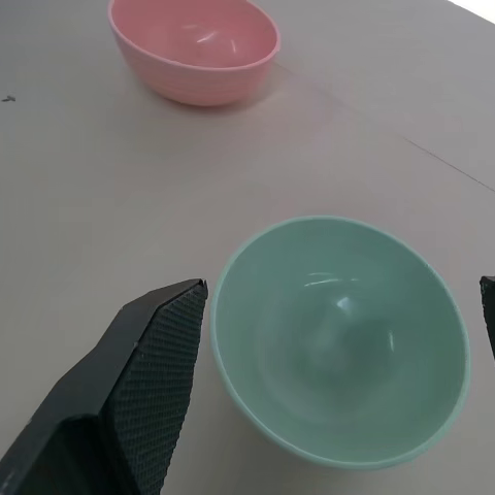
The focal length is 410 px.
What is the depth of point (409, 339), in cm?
22.5
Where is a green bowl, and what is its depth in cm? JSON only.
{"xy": [337, 339], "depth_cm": 23.3}
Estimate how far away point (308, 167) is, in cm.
33.4
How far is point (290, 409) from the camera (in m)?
0.20
